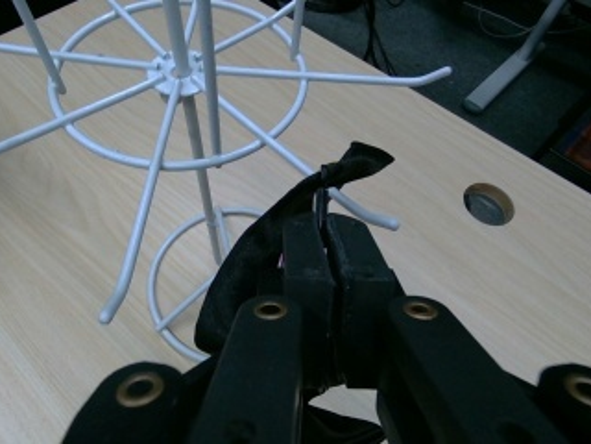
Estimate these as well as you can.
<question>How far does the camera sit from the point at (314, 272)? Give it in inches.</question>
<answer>Roughly 3.2 in.</answer>
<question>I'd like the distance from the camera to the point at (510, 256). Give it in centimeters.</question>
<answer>Roughly 36.7 cm.</answer>
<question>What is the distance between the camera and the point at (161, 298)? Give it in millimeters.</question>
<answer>Roughly 322 mm.</answer>
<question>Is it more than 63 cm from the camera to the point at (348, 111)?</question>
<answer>No.</answer>
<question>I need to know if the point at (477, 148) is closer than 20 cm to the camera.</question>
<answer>No.</answer>
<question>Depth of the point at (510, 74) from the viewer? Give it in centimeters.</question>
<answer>Roughly 144.1 cm.</answer>
